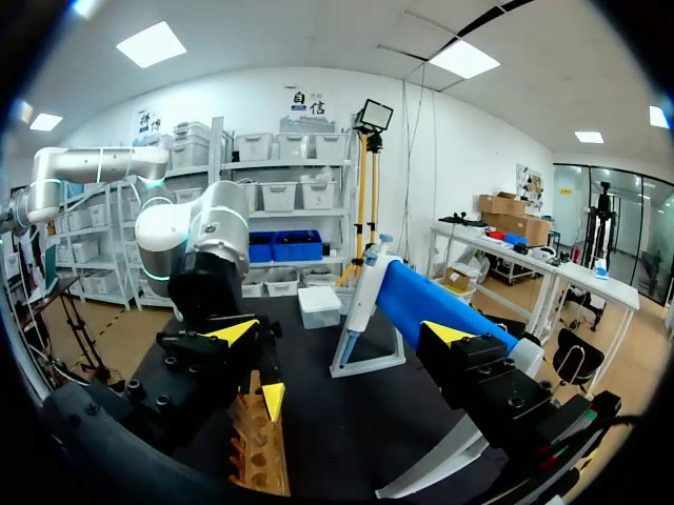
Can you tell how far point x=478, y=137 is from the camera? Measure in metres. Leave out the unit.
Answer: 2.632
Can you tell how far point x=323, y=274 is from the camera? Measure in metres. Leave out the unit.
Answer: 2.330
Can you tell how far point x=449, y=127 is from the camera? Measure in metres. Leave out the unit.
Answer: 2.488
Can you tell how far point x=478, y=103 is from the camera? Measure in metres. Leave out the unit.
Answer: 2.376
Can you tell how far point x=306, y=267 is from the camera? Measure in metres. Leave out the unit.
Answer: 2.346
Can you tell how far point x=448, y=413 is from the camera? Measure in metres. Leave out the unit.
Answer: 0.278
